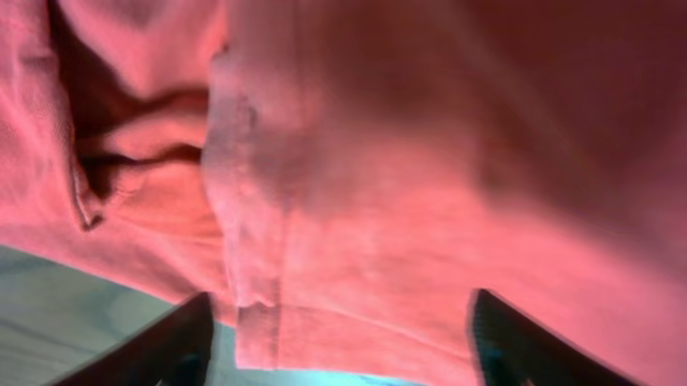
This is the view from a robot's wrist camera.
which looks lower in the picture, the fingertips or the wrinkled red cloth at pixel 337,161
the fingertips
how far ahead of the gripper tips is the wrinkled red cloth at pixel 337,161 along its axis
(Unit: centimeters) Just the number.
4.5
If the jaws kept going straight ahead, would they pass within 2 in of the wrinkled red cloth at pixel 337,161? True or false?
true
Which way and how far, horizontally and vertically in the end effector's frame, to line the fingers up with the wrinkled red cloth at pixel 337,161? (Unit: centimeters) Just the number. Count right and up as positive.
[-0.1, 3.0]
